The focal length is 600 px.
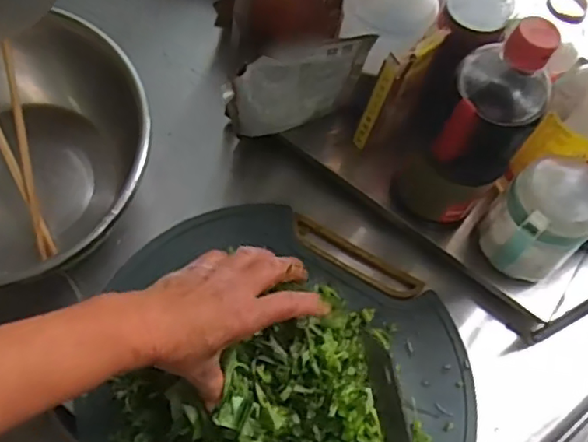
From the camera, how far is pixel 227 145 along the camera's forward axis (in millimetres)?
684

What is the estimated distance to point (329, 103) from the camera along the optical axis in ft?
2.057

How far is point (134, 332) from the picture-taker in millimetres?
384

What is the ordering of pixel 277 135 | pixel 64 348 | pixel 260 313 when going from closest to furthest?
pixel 64 348 → pixel 260 313 → pixel 277 135

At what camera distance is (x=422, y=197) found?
57.3cm

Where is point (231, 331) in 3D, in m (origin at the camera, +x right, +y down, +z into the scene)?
(-0.045, 0.079, 0.430)

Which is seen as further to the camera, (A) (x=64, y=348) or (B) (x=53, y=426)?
(B) (x=53, y=426)

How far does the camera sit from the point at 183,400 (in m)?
0.481

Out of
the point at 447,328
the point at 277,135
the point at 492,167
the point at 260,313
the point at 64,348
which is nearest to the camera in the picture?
the point at 64,348

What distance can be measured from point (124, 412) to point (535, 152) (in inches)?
17.24

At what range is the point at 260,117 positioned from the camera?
582mm

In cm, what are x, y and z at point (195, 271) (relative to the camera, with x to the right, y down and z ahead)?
(-7.6, 3.9, 46.4)

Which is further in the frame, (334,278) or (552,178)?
(334,278)

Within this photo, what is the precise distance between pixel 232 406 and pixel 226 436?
0.100 ft

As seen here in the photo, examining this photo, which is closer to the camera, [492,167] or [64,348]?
[64,348]

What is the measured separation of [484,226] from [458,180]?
0.214 ft

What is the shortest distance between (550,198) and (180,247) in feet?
1.137

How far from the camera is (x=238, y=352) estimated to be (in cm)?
47.8

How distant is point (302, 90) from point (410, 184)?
136mm

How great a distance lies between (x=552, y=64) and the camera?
0.514m

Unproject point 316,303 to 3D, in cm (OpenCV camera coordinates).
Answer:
(1.8, 6.5, 46.9)

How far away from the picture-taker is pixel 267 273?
1.529 ft

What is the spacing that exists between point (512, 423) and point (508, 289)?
382mm
